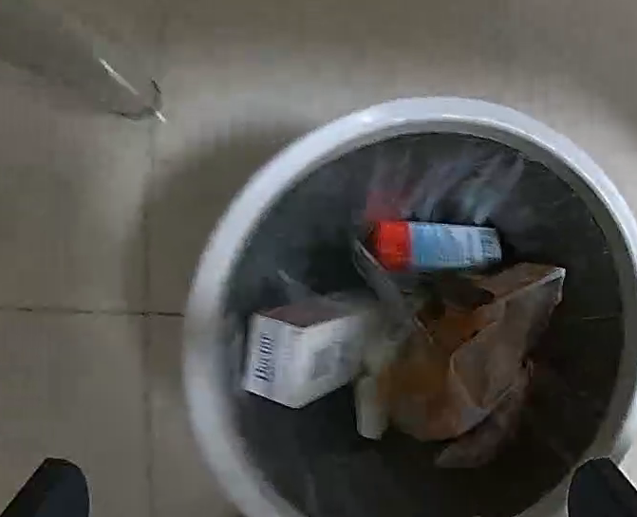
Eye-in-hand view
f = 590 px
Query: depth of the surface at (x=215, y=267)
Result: Close to 29.4 cm.
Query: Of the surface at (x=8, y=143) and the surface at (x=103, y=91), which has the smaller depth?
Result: I'd say the surface at (x=103, y=91).
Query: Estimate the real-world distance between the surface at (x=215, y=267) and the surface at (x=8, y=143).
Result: roughly 34.0 cm
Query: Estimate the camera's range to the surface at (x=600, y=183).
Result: Somewhere near 28.3 cm.
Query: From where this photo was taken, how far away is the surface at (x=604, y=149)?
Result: Roughly 56.8 cm from the viewpoint.
